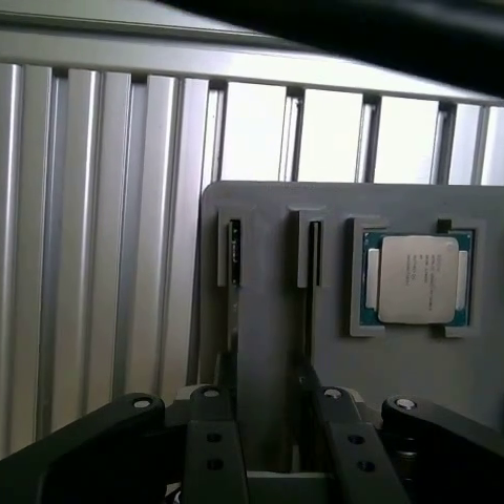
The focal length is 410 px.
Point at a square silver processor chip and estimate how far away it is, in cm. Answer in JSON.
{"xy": [419, 265], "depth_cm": 19.5}
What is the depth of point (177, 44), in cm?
21.2
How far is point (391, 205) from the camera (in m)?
0.209
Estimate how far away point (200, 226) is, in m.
0.217
